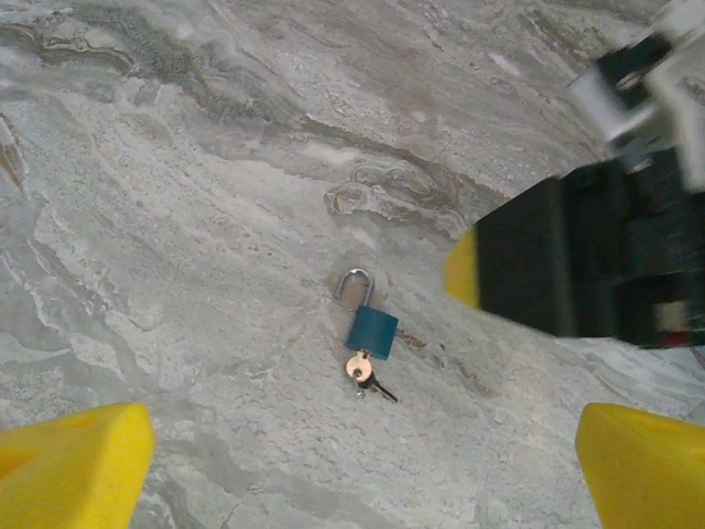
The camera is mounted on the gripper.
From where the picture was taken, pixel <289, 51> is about 31.8 cm away.
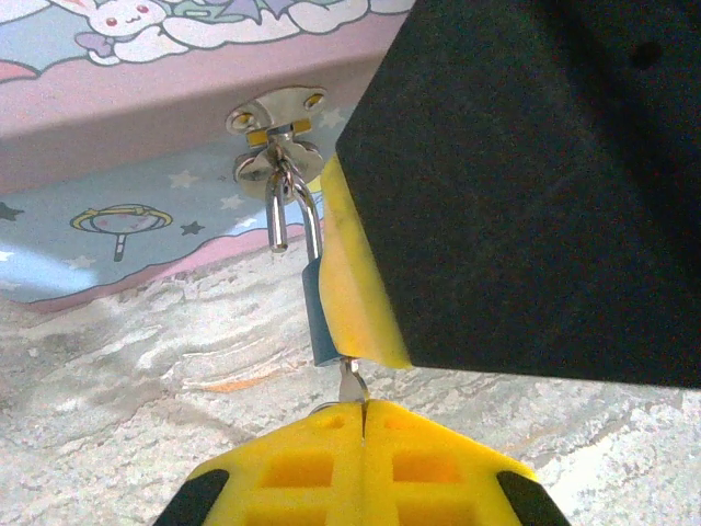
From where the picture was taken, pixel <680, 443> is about 13.7 cm away.
